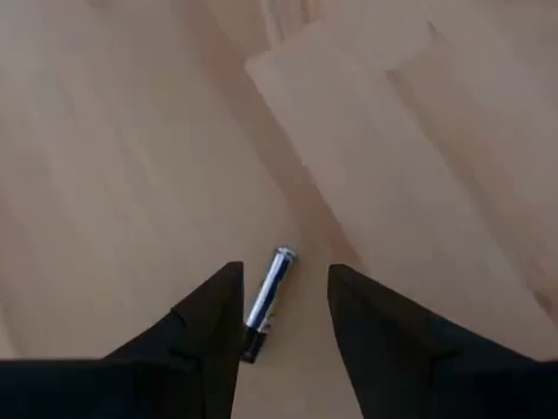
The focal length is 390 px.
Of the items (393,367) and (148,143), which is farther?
(148,143)

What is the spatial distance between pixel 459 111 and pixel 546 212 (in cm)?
4.8

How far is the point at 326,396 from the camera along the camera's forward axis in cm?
13.9

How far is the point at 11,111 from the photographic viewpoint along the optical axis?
0.16 m

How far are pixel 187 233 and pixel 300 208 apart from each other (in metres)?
0.04

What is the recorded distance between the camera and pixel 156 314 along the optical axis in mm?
146

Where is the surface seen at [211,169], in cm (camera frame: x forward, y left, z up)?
(15.4, 2.8, 1.6)

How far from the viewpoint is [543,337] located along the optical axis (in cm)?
14.0

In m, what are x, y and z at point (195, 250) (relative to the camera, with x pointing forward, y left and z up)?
(0.149, 0.033, -0.016)

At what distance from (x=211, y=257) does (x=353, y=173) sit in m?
0.06

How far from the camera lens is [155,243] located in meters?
0.15

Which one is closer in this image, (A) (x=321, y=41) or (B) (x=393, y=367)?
(B) (x=393, y=367)

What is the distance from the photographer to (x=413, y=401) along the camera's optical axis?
0.06 metres

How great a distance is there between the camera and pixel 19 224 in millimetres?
153

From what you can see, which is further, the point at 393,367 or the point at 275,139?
the point at 275,139

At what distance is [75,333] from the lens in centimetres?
14.5

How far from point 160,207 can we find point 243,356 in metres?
0.07

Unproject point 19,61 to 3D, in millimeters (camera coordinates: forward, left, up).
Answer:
(166, 118, 68)

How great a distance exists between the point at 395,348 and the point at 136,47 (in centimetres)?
15.9

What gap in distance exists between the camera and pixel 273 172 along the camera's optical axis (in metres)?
0.15

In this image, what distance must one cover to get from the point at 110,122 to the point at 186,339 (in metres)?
0.13
